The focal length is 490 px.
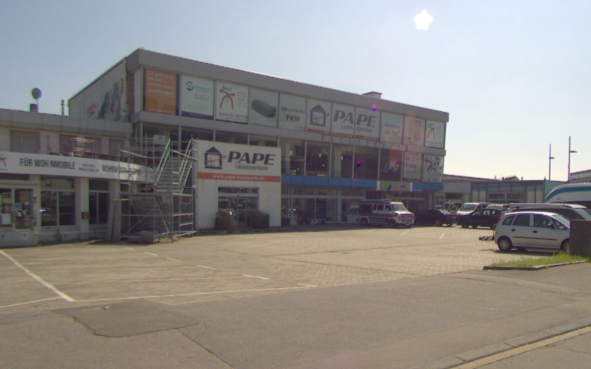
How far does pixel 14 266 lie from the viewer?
15141 millimetres

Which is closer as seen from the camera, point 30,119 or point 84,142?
point 30,119

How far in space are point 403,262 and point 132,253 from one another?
10.6m

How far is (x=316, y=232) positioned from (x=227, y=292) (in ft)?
78.0

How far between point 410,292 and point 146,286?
19.5ft

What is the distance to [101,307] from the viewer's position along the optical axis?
8498mm

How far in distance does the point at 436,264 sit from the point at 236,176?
21.3m

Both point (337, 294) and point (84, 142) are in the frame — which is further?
point (84, 142)

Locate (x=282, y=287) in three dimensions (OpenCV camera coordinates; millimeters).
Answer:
(-274, 2120, 10298)

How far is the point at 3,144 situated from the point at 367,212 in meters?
25.9

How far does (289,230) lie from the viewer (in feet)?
112

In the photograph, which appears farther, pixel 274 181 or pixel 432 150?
pixel 432 150

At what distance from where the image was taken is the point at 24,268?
48.7 feet

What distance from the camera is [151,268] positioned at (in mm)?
14783

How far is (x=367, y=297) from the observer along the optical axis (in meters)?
8.09

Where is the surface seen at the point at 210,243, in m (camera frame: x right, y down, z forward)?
(-4.10, 2.78, 23.95)

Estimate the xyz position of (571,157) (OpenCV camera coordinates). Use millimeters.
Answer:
(30188, -2928, 51137)

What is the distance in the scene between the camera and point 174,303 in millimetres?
8621

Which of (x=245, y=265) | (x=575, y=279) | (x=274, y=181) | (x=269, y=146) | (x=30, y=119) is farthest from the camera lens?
(x=269, y=146)

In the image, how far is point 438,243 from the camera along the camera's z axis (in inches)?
963

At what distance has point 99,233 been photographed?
2537 centimetres

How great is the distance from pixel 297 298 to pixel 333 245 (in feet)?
49.6

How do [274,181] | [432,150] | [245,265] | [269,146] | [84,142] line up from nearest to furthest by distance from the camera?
1. [245,265]
2. [84,142]
3. [274,181]
4. [269,146]
5. [432,150]
